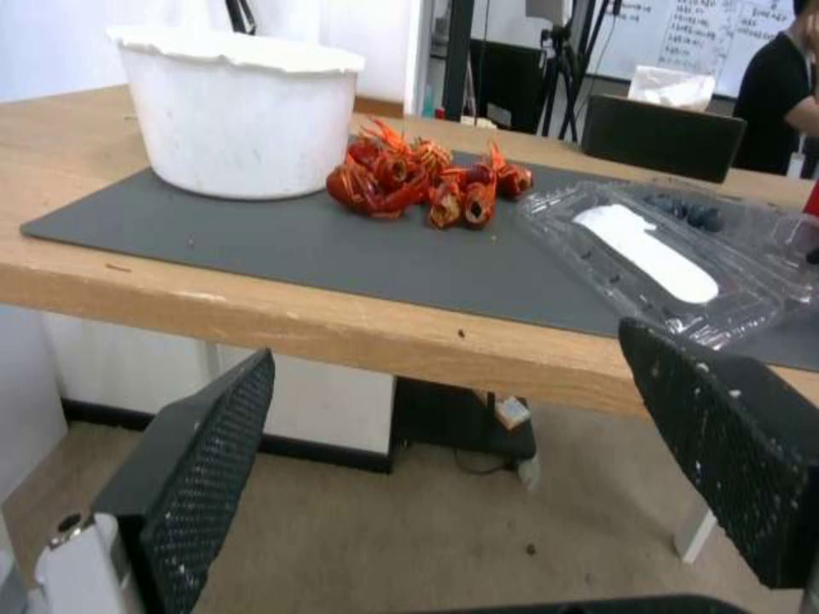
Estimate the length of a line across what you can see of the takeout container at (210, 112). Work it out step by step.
Physical size ≈ 17.9 cm
Edges: (134, 102), (347, 130)
Size in pixels = √((347 - 134)² + (130 - 102)²) = 215 px
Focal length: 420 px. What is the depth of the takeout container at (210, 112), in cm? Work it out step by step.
Depth = focal length × physical size / size in pixels = 420 × 17.9 / 215 = 35.0 cm
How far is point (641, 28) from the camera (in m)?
2.364
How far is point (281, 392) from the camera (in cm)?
112.5
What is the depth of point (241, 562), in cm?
96.9
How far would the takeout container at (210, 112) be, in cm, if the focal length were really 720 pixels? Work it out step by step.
Depth = focal length × physical size / size in pixels = 720 × 17.9 / 215 = 59.9 cm
